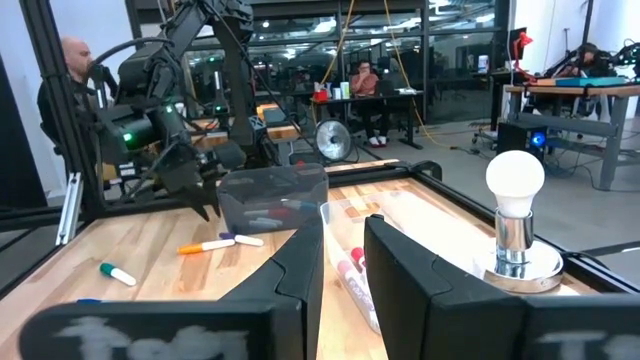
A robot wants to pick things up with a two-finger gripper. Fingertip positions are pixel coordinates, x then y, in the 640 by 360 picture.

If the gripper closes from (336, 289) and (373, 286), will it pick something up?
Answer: Yes

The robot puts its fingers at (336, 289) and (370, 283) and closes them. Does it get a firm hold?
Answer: Yes

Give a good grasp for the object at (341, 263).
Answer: [[330, 288], [370, 274]]

